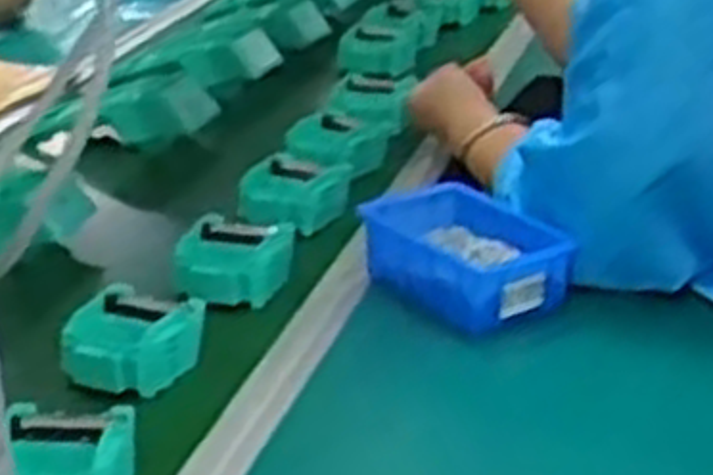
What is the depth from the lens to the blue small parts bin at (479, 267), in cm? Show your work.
Edge pixels: (360, 206), (558, 306)
Actual span across the line of sight ≈ 16.1 cm
Apparent span = sqrt((558 - 360)^2 + (306 - 206)^2) = 222 px
Focal length ≈ 1400 px
Depth = focal length * actual span / apparent span = 1400 * 16.1 / 222 = 101.5 cm
